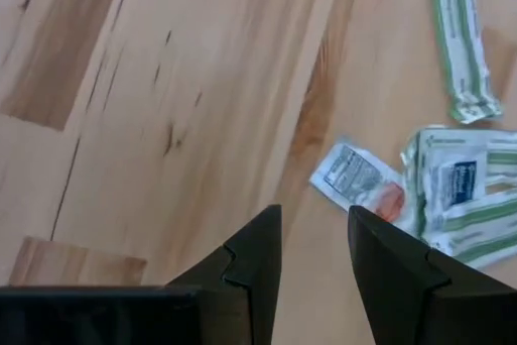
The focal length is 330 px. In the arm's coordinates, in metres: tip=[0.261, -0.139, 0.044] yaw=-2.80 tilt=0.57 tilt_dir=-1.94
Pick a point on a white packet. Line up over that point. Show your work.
White packet: at (492, 229)
Where the gripper would land: (272, 214)
Error right in the picture ~ 0.141 m
Error up in the picture ~ -0.013 m
Picture right, in the arm's axes = (cos(yaw), sin(yaw)) = (cos(-2.80), sin(-2.80)) = (-0.942, -0.335)
Picture up, in the arm's axes = (-sin(yaw), cos(yaw)) = (0.335, -0.942)
Move = error right * picture right + error up * picture up = 0.141 * (-0.942, -0.335) + (-0.013) * (0.335, -0.942) = (-0.137, -0.035) m
Goal = tip + move = (0.261, -0.139) + (-0.137, -0.035) = (0.124, -0.174) m
Length of the move = sqrt((-0.137)**2 + (-0.035)**2) = 0.141 m
Lined up to begin with (within 0.02 m)? 0.141 >= 0.02, so no
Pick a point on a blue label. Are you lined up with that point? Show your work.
Blue label: at (463, 178)
Where the gripper would land: (272, 214)
Error right in the picture ~ 0.110 m
Error up in the picture ~ 0.018 m
Picture right, in the arm's axes = (cos(yaw), sin(yaw)) = (cos(-2.80), sin(-2.80)) = (-0.942, -0.335)
Picture up, in the arm's axes = (-sin(yaw), cos(yaw)) = (0.335, -0.942)
Move = error right * picture right + error up * picture up = 0.110 * (-0.942, -0.335) + 0.018 * (0.335, -0.942) = (-0.098, -0.054) m
Goal = tip + move = (0.261, -0.139) + (-0.098, -0.054) = (0.163, -0.193) m
Length of the move = sqrt((-0.098)**2 + (-0.054)**2) = 0.112 m
Lined up (within 0.02 m)? 0.112 >= 0.02, so no
